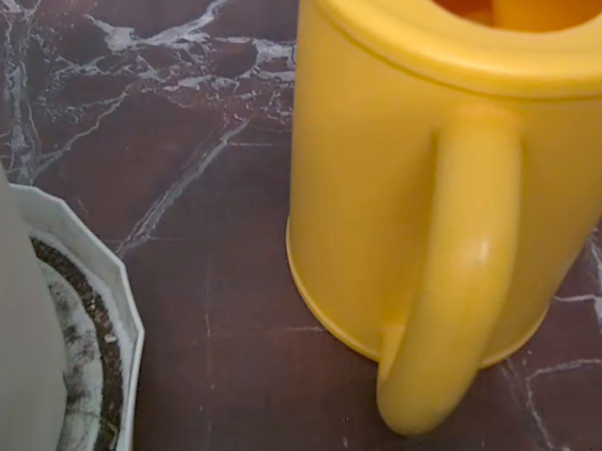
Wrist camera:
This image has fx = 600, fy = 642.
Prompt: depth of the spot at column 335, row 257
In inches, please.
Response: Looks like 7.2 inches.

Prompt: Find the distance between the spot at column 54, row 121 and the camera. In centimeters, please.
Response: It's roughly 27.1 centimeters from the lens.

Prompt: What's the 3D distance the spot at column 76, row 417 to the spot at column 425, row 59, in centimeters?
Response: Around 14.7 centimeters, point to point.

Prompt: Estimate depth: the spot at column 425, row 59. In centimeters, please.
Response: It's 12.1 centimeters away.

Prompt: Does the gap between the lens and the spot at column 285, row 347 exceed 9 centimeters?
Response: yep

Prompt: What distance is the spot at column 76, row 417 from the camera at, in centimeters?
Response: Roughly 18.8 centimeters.

